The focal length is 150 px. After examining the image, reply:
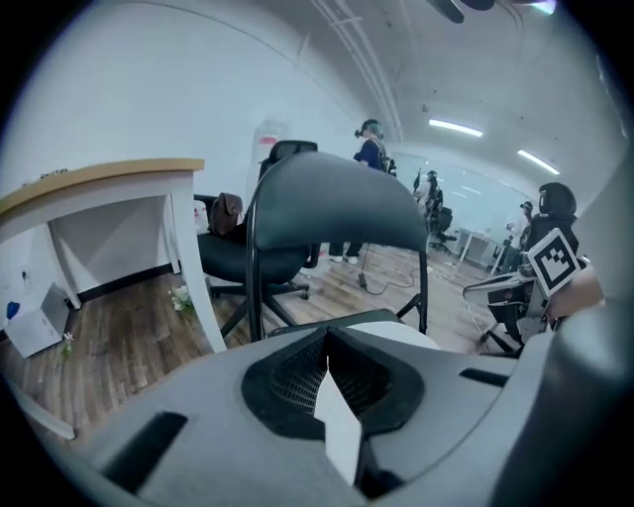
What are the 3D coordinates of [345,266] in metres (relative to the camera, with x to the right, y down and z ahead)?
(0.249, 0.139, 1.552)

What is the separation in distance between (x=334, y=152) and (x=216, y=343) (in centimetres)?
257.8

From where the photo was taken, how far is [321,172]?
0.796ft

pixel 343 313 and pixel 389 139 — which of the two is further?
pixel 389 139

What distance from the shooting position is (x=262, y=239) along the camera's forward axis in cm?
20.8

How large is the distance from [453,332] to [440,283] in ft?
2.738

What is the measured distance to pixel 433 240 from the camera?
136.59 inches

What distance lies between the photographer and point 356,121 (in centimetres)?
220.0

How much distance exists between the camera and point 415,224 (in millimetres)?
343

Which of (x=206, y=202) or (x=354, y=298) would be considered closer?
(x=206, y=202)

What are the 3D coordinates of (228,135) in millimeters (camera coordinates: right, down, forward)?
(-751, -958, 905)

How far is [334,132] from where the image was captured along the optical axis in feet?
6.167

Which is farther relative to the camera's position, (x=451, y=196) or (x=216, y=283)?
(x=451, y=196)

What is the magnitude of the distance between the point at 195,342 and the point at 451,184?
521.6cm

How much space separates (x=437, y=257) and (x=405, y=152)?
307.7 cm

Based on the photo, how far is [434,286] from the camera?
1460 mm

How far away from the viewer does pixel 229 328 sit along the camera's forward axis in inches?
22.51
